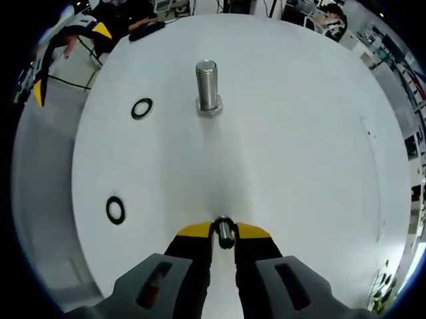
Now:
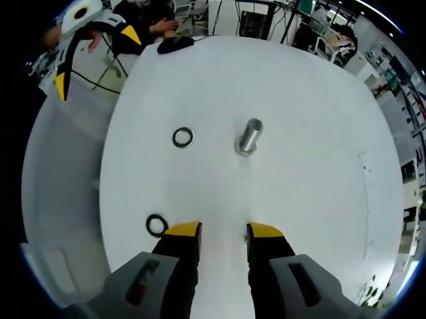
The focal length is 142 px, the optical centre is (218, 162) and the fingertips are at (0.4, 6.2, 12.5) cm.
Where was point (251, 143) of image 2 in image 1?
[212, 96]
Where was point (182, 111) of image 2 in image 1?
[149, 86]
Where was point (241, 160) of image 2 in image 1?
[205, 123]
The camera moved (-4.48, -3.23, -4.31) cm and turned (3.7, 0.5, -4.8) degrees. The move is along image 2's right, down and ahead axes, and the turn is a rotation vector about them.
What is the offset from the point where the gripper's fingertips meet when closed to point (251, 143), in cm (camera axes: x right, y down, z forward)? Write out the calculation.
In image 1: (212, 96)
Lens distortion: too large to triangulate
Depth: about 17.4 cm
Right of the camera: about 4.3 cm
Down from the camera: about -2.5 cm
From the fingertips = (right, down, depth) - fingertips = (4.3, -2.5, 17.4) - (0.4, 6.2, 12.5) = (3.9, -8.7, 4.9) cm
Between the fingers? no
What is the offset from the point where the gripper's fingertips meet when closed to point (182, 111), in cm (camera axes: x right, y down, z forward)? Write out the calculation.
In image 1: (149, 86)
Lens distortion: too large to triangulate
Depth: about 22.4 cm
Right of the camera: about -6.0 cm
Down from the camera: about -8.7 cm
From the fingertips = (right, down, depth) - fingertips = (-6.0, -8.7, 22.4) - (0.4, 6.2, 12.5) = (-6.4, -14.9, 9.9) cm
Between the fingers? no
